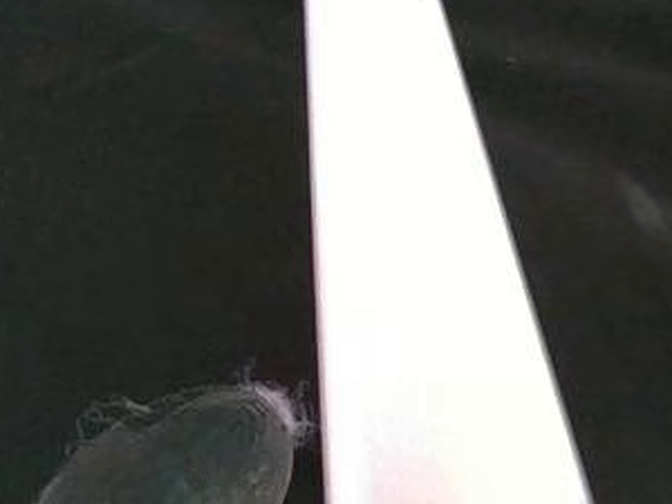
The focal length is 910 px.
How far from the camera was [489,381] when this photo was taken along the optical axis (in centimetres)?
13.4

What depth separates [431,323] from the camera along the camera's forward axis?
5.54 inches

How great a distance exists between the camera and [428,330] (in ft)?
0.459

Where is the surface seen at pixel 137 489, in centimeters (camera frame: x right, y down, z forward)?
(-1.6, 1.9, 7.4)

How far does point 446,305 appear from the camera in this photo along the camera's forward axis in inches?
5.66

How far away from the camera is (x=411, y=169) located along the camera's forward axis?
0.168 meters

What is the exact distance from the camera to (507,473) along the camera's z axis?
0.121 metres

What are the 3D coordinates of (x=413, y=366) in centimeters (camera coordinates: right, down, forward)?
(1.1, 1.7, 13.5)

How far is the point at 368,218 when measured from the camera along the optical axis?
16.0 cm

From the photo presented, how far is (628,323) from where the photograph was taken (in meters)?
0.164

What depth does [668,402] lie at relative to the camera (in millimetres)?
150
